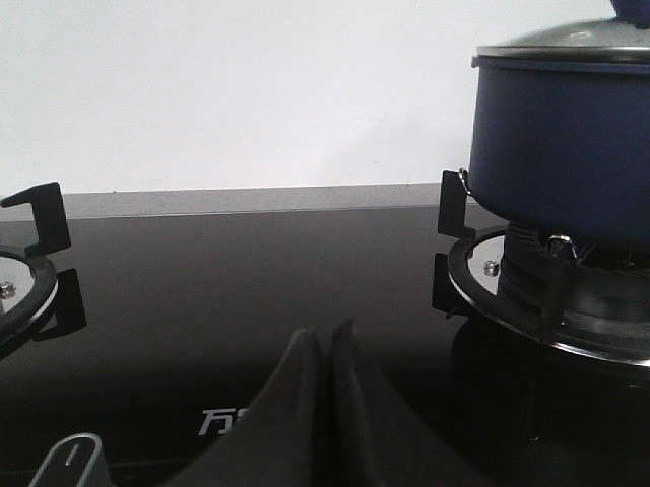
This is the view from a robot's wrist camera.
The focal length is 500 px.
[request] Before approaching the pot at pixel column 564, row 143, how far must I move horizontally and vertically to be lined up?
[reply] right: 114 millimeters / up: 24 millimeters
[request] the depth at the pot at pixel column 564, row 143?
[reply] 235 millimeters
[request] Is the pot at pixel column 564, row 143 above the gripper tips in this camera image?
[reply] yes
